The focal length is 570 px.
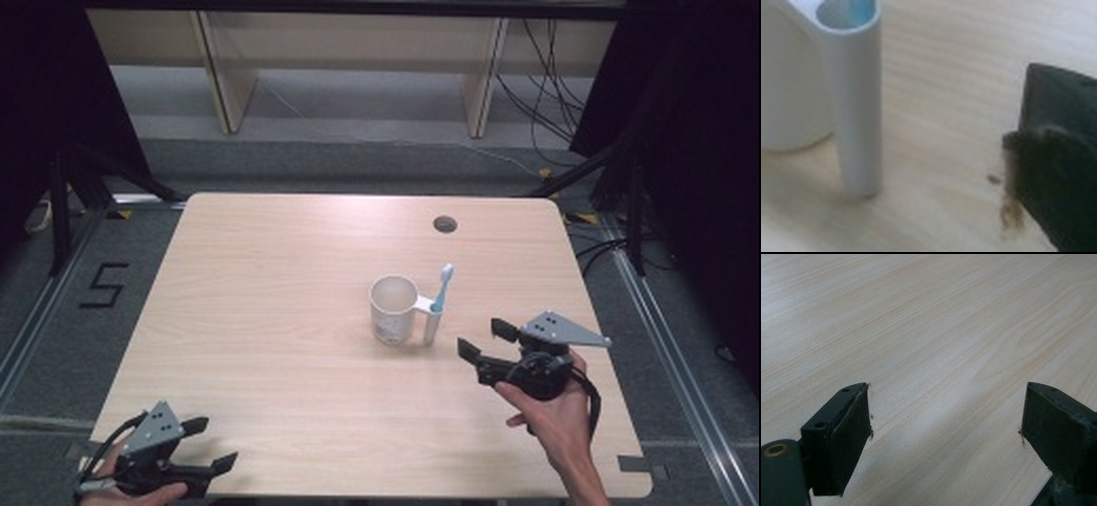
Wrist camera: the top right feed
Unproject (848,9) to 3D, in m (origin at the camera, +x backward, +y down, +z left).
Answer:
(-0.182, -0.038, 0.025)

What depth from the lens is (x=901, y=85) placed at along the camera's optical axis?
297 millimetres

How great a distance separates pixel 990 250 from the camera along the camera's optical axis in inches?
9.44

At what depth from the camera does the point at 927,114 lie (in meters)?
0.284

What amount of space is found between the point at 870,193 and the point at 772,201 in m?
0.043

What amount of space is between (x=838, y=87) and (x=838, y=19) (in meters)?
0.023

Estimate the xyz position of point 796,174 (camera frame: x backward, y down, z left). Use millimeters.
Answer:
(-259, 23, 60)

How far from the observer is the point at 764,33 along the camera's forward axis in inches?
8.13

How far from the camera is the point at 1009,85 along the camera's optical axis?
0.298 m

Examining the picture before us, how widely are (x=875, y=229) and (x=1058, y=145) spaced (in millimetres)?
160

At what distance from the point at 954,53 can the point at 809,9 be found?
0.140 meters

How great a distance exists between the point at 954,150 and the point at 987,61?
6.2 centimetres

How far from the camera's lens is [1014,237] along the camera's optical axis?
0.243m

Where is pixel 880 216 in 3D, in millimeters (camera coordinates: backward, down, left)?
(-247, 38, 21)

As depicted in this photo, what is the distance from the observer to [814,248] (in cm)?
23.6

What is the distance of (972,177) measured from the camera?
0.262 m

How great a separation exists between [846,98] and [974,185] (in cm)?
8.3

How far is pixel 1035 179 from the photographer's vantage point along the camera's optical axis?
0.329 feet
